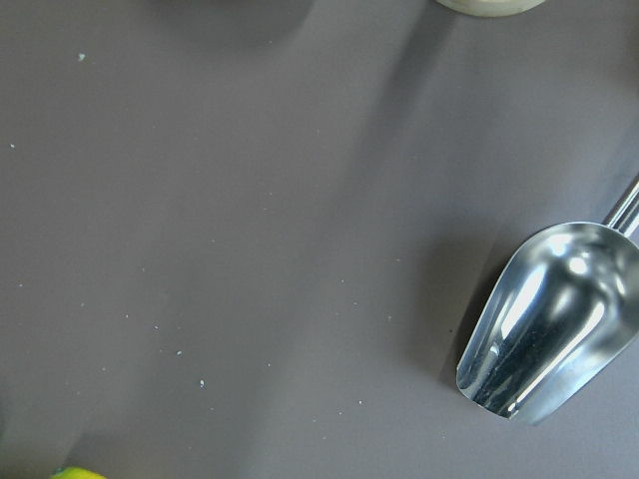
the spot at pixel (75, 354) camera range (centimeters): 33
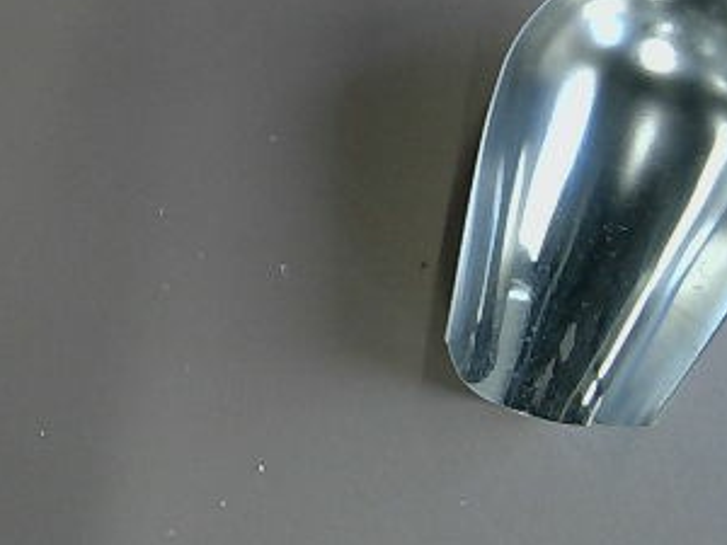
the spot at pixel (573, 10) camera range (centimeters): 34
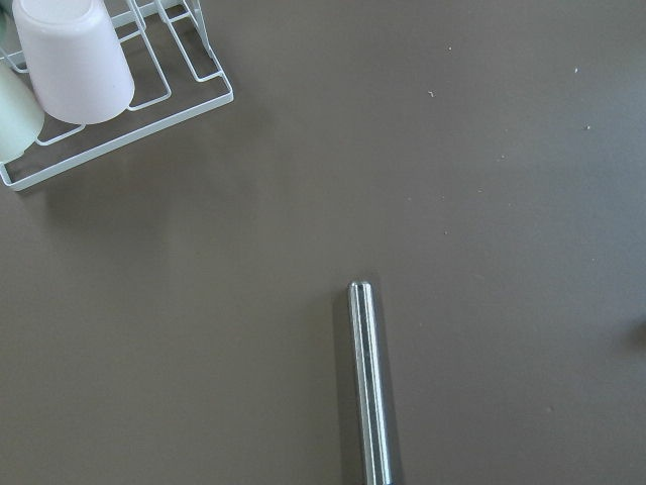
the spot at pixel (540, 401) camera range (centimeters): 44
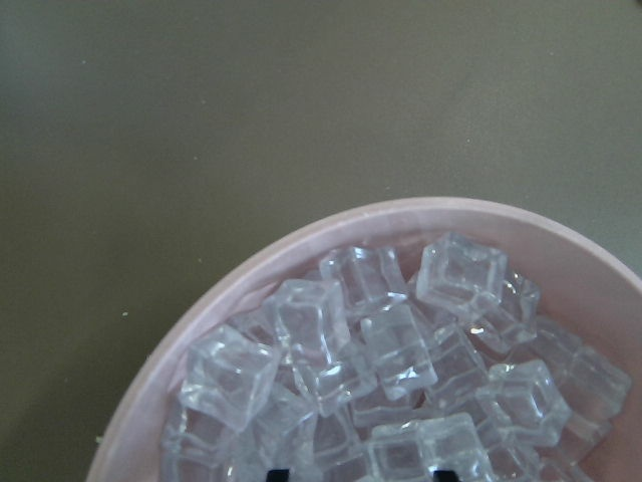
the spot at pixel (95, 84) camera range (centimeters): 21
